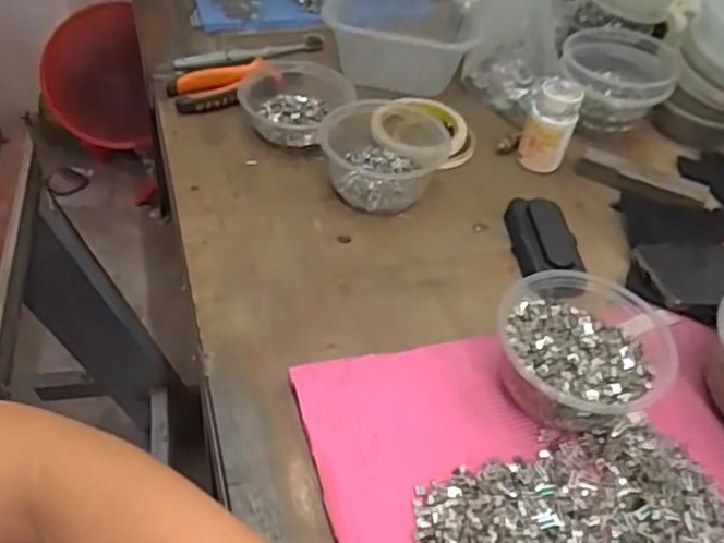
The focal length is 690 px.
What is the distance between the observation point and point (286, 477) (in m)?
0.447

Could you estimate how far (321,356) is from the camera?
0.517 meters

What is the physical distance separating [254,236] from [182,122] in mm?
168

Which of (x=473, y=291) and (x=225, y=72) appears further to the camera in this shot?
(x=225, y=72)

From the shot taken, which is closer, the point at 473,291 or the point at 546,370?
the point at 546,370

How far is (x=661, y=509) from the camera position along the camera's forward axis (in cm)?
43.3

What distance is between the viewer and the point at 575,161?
2.300 ft

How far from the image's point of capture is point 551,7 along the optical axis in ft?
2.446

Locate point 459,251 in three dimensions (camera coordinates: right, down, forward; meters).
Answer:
(0.084, -0.017, 0.606)

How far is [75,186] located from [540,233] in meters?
1.303

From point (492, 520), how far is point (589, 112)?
448 millimetres

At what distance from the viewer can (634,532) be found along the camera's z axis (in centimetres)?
42.8

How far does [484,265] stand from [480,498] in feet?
0.739

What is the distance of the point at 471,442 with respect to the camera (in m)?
0.471

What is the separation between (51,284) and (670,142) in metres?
0.743

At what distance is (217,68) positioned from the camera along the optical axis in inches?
28.02

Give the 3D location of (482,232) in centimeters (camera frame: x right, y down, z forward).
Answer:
(10.7, -3.4, 62.5)

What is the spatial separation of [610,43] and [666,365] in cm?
43.3

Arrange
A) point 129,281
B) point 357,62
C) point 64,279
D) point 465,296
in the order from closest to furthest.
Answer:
point 465,296, point 357,62, point 64,279, point 129,281

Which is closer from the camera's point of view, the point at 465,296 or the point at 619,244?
the point at 465,296

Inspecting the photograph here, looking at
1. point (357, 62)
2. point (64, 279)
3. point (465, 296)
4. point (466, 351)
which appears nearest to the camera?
point (466, 351)

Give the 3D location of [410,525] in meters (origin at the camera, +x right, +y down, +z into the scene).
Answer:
(0.029, 0.155, 0.425)

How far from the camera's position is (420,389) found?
49.3 cm
